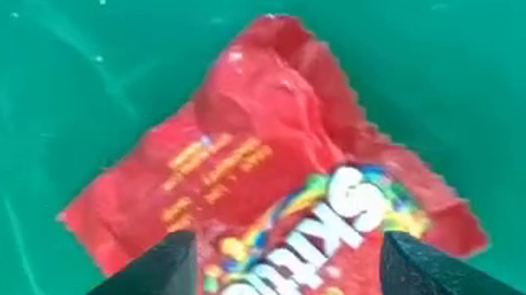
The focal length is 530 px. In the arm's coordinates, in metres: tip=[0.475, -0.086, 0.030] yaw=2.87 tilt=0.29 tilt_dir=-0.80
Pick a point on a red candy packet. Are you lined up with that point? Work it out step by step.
Red candy packet: at (267, 168)
Going straight down, the gripper lands at: (314, 233)
Offset right in the picture ≈ -0.012 m
Offset up in the picture ≈ 0.015 m
Picture right, in the arm's axes = (cos(yaw), sin(yaw)) = (cos(2.87), sin(2.87)) = (-0.963, 0.268)
Picture up, in the arm's axes = (-sin(yaw), cos(yaw)) = (-0.268, -0.963)
Move = offset right × picture right + offset up × picture up = -0.012 × (-0.963, 0.268) + 0.015 × (-0.268, -0.963) = (0.008, -0.018) m
Target = tip + move = (0.475, -0.086) + (0.008, -0.018) = (0.483, -0.104) m
Length of the move = √(0.008² + (-0.018)²) = 0.01970 m
Lined up (within 0.02 m)? 0.01970 < 0.02, so yes
